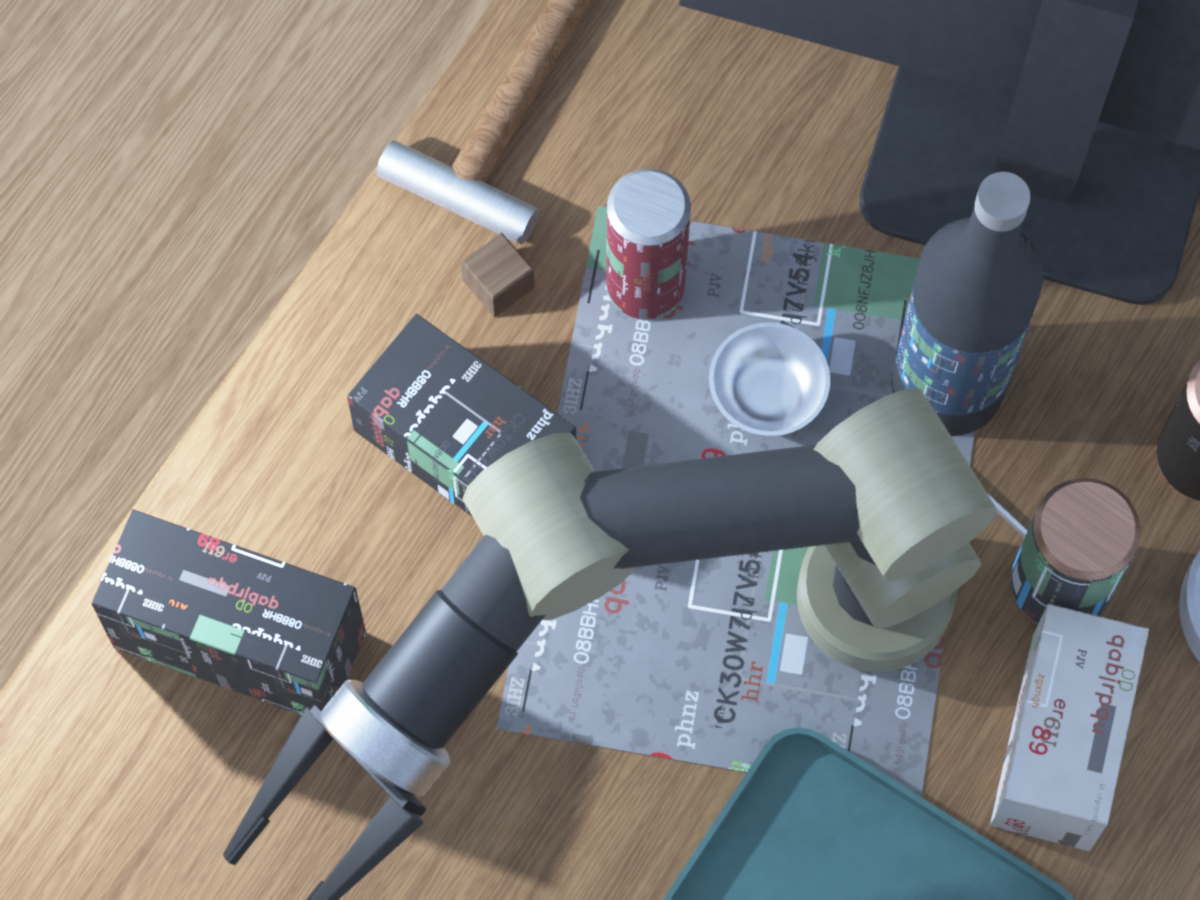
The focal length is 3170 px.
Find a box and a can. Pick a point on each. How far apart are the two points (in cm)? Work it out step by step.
Box: pixel (229, 614), depth ≈ 194.6 cm
Can: pixel (1075, 549), depth ≈ 193.8 cm
Gap across the image ≈ 52.0 cm
Depth gap = 194.6 - 193.8 = 0.8 cm
Straight-line distance = sqrt(gap across the image^2 + depth gap^2) = sqrt(52.0^2 + 0.8^2) = 52.0 cm
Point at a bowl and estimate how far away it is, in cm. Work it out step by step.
Location: (769, 379)
Opposite edges: (728, 337), (810, 420)
Apparent size = sqrt((810 - 728)^2 + (420 - 337)^2) = 117 px
True size ≈ 7.7 cm
Depth = focal length * true size / apparent size = 3170 * 7.7 / 117 = 208.6 cm
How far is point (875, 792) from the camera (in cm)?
200.7
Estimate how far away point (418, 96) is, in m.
2.869
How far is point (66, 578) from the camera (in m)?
2.714
